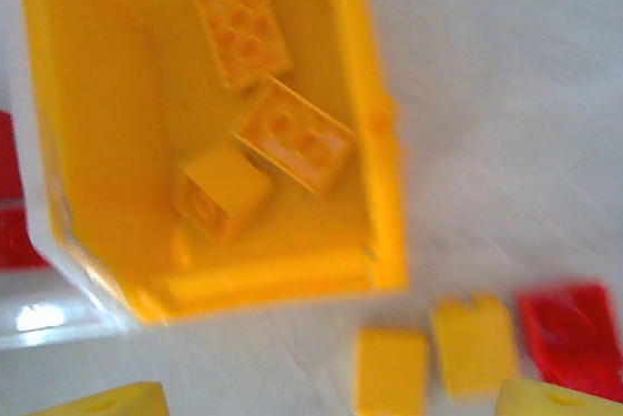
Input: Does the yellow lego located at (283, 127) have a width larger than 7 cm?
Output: No.
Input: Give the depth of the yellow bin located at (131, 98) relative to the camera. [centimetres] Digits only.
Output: 20
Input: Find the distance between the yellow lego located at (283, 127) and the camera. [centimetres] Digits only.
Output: 20
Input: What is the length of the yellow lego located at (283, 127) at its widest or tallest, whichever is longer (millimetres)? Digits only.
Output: 50
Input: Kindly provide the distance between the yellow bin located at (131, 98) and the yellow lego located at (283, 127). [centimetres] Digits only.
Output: 7
